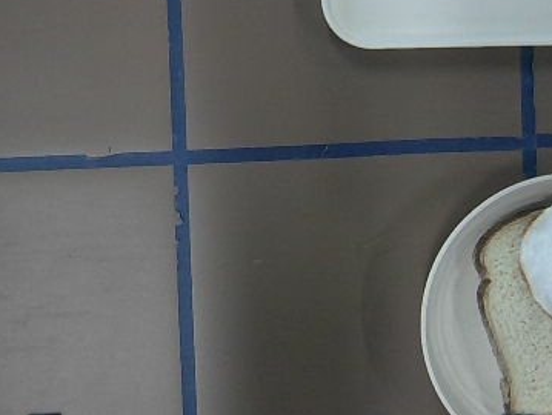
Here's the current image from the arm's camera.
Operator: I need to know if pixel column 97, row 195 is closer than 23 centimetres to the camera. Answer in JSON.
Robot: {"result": false}
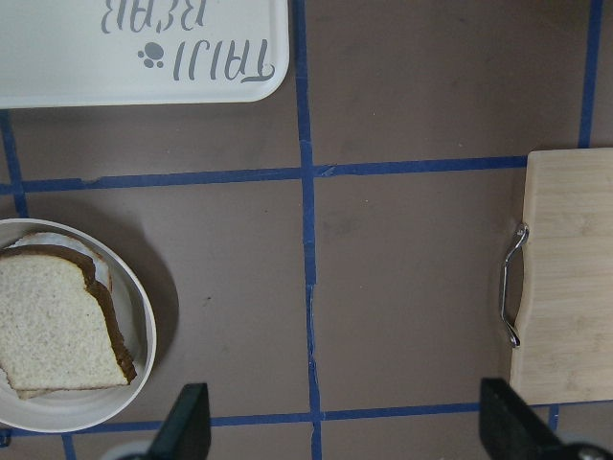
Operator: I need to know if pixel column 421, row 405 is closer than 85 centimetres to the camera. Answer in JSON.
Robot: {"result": true}
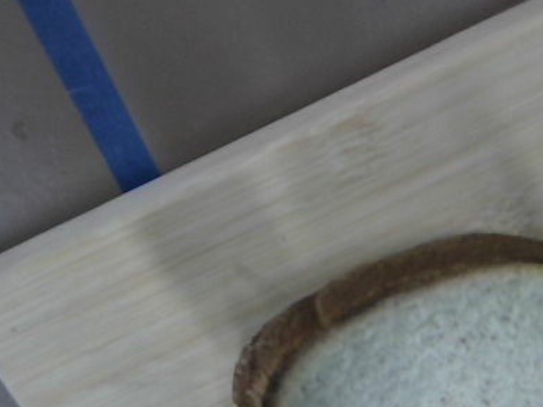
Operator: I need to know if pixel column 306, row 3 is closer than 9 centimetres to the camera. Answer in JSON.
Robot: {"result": false}
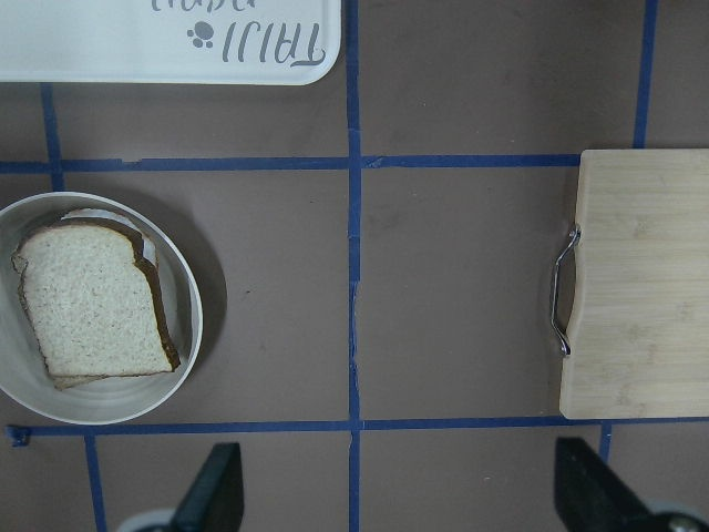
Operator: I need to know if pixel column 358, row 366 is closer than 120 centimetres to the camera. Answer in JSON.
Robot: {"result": true}
